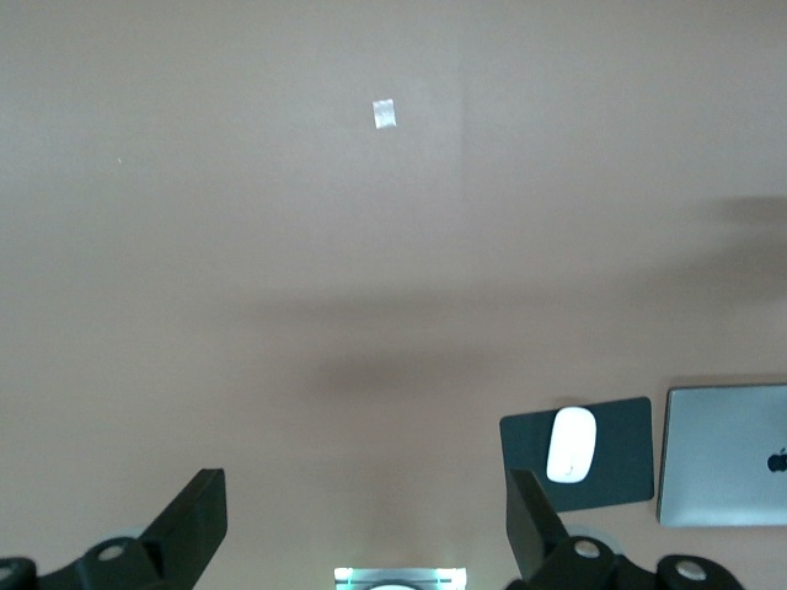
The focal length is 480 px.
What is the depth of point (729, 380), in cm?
63.7
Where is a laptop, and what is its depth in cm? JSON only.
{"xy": [726, 433], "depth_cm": 64.2}
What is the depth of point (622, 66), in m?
0.55
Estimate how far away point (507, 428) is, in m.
0.65
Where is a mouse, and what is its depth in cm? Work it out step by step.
Location: (572, 443)
Opposite edges: (550, 441), (593, 449)
Apparent span = √((593 − 550)² + (449 − 441)²) = 44 px
Actual span ≈ 6.1 cm
Depth = focal length × actual span ÷ apparent span = 480 × 6.1 ÷ 44 = 66.5 cm
